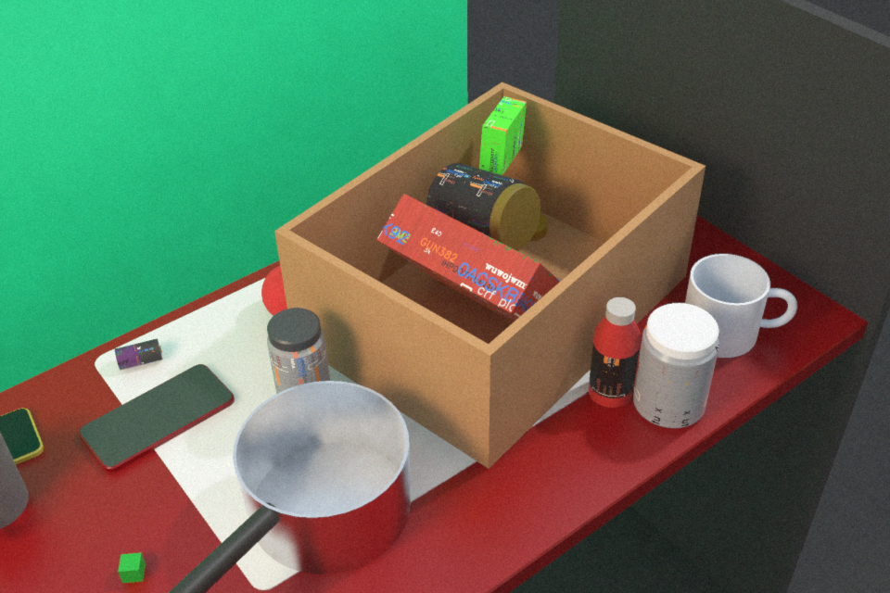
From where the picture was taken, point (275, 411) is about 1.07 m away.
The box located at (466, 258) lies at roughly 1.14 m from the camera.
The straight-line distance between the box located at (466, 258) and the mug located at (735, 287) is 0.35 m.
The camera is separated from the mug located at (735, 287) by 1.26 m.
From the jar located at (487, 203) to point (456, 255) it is 0.10 m.
